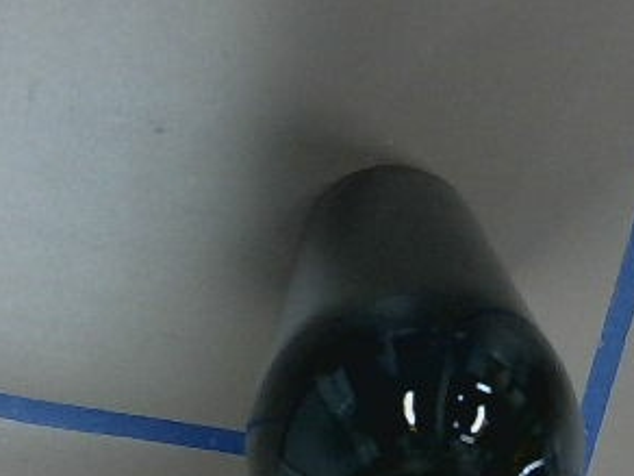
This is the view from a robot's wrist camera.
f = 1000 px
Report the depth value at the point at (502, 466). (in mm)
188 millimeters.

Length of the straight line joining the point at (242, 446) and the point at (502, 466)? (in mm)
207 millimeters.

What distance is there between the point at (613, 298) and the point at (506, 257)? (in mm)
43 millimeters.

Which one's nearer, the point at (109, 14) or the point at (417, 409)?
The point at (417, 409).

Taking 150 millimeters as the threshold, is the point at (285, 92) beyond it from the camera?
Yes.

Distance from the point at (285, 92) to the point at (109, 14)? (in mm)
63 millimeters.

